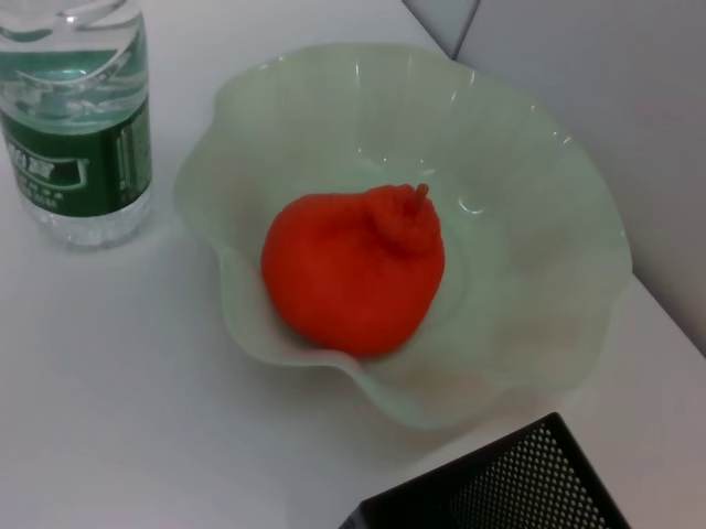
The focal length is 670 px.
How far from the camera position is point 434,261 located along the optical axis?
0.308m

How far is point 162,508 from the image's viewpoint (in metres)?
0.274

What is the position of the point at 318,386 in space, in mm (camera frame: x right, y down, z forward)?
(-20, 57, 319)

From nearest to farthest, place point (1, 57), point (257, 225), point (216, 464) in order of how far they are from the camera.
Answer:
point (1, 57)
point (216, 464)
point (257, 225)

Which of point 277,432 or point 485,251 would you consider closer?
point 277,432

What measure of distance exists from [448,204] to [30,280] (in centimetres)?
22.7

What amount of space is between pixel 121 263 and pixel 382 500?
0.203m

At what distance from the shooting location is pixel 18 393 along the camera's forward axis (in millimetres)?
286

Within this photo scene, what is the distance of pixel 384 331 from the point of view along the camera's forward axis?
0.977 feet

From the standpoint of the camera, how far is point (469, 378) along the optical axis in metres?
0.320

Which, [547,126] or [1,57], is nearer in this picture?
[1,57]

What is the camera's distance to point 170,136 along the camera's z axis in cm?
38.4

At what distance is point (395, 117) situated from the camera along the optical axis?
38.8 centimetres

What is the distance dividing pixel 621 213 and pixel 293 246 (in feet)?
0.701

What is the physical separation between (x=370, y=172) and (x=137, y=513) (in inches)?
8.75

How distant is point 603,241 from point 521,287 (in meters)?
0.047

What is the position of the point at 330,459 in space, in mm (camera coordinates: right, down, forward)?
(-14, 87, 301)

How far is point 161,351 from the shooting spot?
1.021 feet

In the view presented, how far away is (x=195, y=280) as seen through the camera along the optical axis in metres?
0.336

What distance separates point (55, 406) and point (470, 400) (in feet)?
0.583

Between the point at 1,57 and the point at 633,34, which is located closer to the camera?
the point at 1,57

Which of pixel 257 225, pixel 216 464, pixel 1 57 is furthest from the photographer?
pixel 257 225

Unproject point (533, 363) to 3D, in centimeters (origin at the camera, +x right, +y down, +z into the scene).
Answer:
(8.5, 4.8, 33.0)
